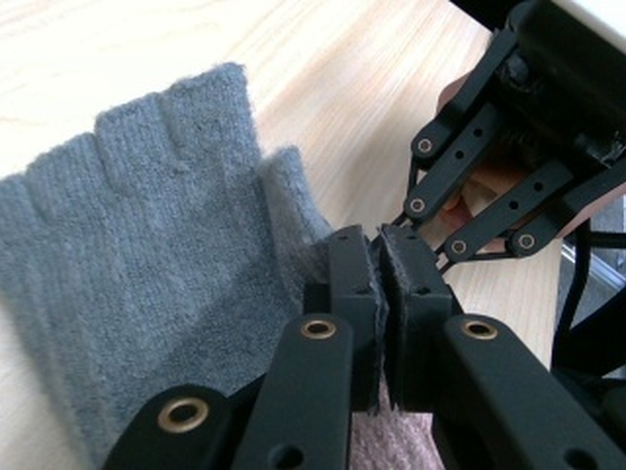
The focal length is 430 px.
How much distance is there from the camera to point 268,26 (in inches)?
9.89

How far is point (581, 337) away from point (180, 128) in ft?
1.458

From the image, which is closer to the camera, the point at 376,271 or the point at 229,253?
the point at 376,271

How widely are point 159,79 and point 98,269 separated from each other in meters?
0.110

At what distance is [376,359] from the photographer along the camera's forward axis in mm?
81

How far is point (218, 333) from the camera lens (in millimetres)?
135

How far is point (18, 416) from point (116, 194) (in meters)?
0.068

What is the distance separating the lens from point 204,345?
0.431ft

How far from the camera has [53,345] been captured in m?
0.110

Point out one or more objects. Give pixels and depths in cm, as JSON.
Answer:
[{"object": "grey fingerless glove", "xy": [130, 255], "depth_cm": 13.4}]

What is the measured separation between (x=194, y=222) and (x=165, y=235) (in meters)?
0.011

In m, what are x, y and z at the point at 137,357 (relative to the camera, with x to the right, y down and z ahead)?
(-0.048, 0.034, 0.119)

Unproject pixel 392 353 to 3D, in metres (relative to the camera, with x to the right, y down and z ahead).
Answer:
(0.016, 0.023, 0.083)

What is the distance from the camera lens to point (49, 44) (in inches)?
7.38

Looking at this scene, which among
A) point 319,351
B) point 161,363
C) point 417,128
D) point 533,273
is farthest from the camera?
point 417,128

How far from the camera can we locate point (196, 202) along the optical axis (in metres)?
0.148

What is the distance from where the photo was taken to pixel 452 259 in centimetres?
14.8

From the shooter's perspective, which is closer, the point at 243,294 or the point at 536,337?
the point at 243,294
